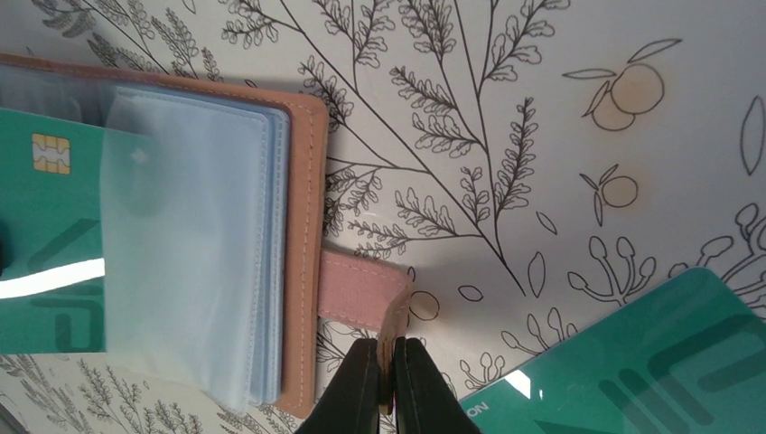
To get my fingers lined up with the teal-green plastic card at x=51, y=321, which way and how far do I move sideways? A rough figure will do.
12cm to the left, approximately.

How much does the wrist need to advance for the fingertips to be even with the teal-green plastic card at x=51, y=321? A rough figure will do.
I'd say 3cm.

